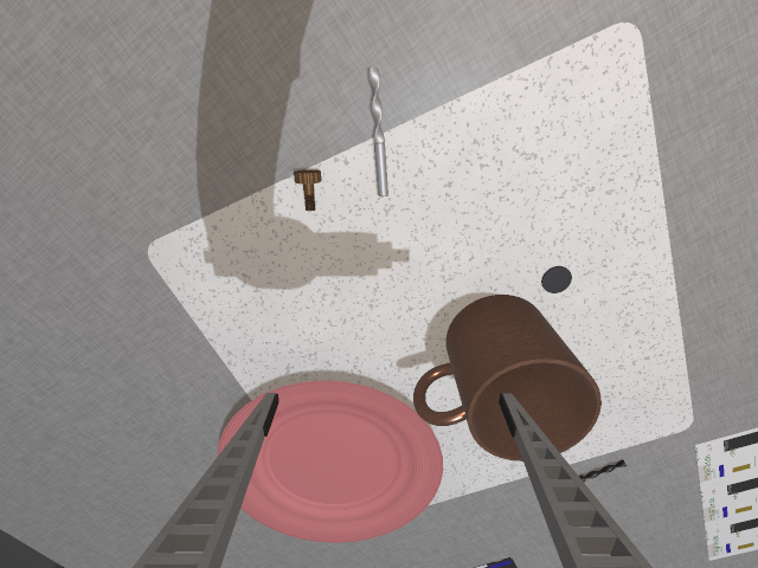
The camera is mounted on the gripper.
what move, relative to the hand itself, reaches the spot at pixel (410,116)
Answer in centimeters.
Right by 2 cm / up by 11 cm / forward by 16 cm.
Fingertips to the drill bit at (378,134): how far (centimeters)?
Roughly 18 cm.
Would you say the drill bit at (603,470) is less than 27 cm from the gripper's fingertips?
Nope.
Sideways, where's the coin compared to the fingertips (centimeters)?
Right by 14 cm.
